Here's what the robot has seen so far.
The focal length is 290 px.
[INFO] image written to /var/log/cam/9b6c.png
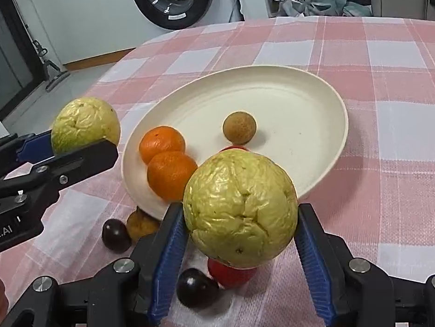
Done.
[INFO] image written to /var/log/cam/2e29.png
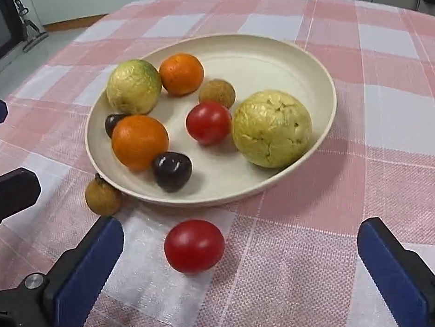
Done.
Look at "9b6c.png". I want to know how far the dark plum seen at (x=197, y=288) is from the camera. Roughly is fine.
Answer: That's 150 millimeters.
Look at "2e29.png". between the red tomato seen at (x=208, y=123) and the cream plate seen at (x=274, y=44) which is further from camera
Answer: Probably the cream plate.
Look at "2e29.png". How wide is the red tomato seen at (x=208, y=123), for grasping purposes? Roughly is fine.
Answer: Close to 32 millimeters.
